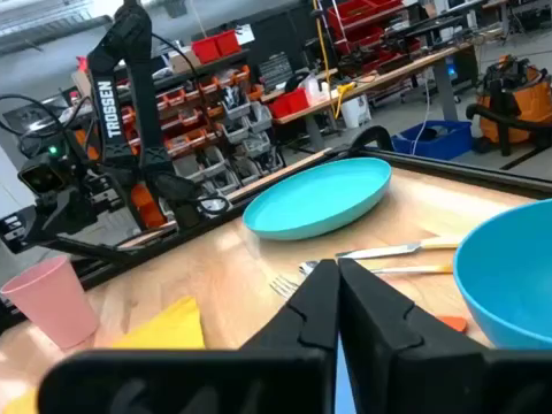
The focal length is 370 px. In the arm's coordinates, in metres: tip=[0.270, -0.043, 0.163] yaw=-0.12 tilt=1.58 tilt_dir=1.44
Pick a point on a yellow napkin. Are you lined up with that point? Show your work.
Yellow napkin: pixel (173, 331)
Spot straight below the gripper: below the picture
Offset right in the picture ≈ -0.224 m
Offset up in the picture ≈ 0.251 m
Picture right, in the arm's axes = (cos(yaw), sin(yaw)) = (cos(-0.12), sin(-0.12)) = (0.993, -0.120)
Picture up, in the arm's axes = (-sin(yaw), cos(yaw)) = (0.120, 0.993)
Move = offset right × picture right + offset up × picture up = -0.224 × (0.993, -0.120) + 0.251 × (0.120, 0.993) = (-0.192, 0.276) m
New position = tip + move = (0.270, -0.043) + (-0.192, 0.276) = (0.078, 0.233) m
Distance to move = √((-0.192)² + 0.276²) = 0.336 m
Lined up (within 0.02 m)? 0.336 ≥ 0.02, so no
